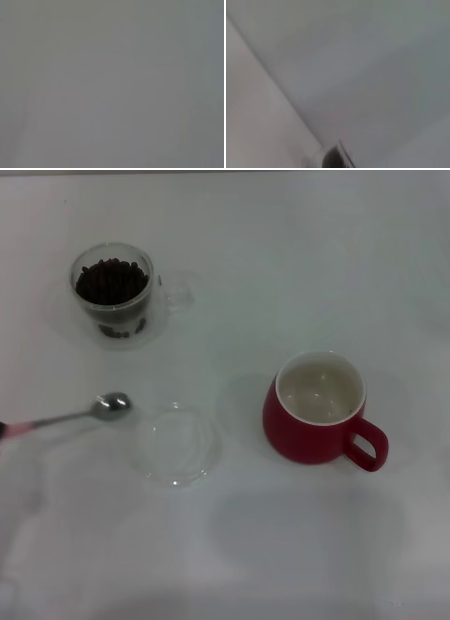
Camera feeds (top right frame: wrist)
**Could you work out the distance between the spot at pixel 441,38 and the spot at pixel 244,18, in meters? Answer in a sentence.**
The 3D distance between the spot at pixel 441,38 and the spot at pixel 244,18 comes to 0.537 m.

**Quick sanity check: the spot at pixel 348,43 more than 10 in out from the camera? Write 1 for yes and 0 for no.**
1

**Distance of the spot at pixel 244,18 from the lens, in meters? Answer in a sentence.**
From where the picture was taken, the spot at pixel 244,18 is about 0.520 m away.

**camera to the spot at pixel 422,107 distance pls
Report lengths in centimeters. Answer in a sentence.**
The distance between the lens and the spot at pixel 422,107 is 65.2 cm.

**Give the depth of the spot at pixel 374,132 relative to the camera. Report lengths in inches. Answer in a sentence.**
Seen from the camera, the spot at pixel 374,132 lies at a depth of 25.2 in.

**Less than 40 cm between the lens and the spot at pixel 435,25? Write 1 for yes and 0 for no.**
0

